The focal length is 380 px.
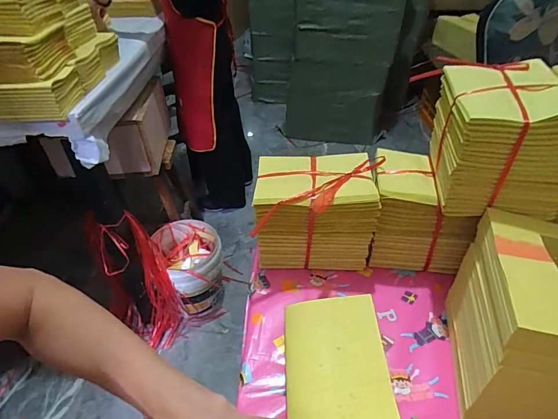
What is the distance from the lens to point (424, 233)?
20.24 inches

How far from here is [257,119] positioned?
7.628ft

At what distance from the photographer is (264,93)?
249.0 centimetres

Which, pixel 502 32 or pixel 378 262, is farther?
pixel 502 32

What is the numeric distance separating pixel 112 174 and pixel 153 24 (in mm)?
582

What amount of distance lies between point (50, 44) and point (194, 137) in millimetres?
773

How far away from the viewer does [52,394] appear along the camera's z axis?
1177 millimetres

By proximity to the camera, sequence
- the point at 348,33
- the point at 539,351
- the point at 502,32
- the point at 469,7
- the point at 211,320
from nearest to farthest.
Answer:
the point at 539,351, the point at 502,32, the point at 211,320, the point at 348,33, the point at 469,7

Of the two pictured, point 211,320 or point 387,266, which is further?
point 211,320

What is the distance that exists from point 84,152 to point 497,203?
0.823 meters

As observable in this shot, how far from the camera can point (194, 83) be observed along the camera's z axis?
1.454 meters

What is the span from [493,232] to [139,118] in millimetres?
1054

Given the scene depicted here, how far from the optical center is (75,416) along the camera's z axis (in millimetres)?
1130

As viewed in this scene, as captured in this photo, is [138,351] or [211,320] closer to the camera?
[138,351]

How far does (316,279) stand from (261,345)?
0.128m

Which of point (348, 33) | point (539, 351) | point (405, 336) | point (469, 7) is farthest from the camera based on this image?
point (469, 7)

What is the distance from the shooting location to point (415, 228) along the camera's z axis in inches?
20.16

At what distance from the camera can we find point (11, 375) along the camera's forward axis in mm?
1220

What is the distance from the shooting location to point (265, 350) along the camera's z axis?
47.8 centimetres

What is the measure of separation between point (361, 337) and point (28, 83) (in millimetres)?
765

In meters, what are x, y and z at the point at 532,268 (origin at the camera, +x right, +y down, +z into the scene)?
(0.248, 0.058, 0.370)

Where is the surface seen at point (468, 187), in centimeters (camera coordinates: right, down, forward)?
(21.5, -2.5, 42.9)

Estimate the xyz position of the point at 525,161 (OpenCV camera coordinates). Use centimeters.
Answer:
(26.0, -5.0, 39.8)
